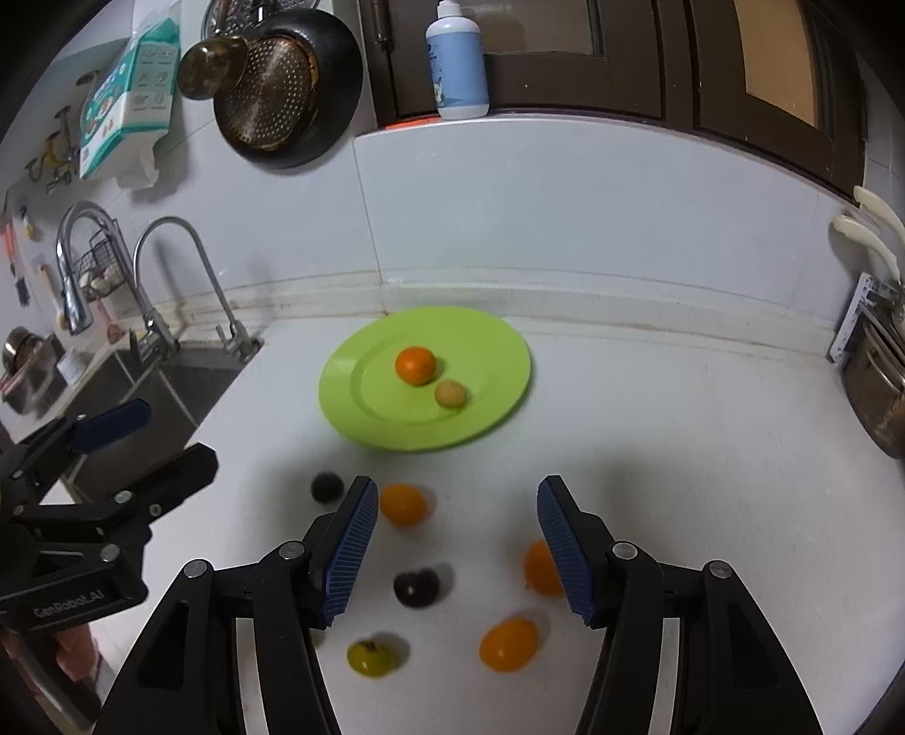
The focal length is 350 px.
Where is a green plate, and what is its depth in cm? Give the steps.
Location: (366, 401)
Opposite edges: (319, 388), (530, 368)
Apparent size = sqrt((530 - 319)**2 + (388 - 368)**2) = 212 px
Actual size ~ 21.8 cm
Depth = focal length * actual size / apparent size = 350 * 21.8 / 212 = 36.0 cm
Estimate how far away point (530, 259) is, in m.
0.394
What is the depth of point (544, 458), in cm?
28.4
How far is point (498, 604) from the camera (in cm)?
20.0
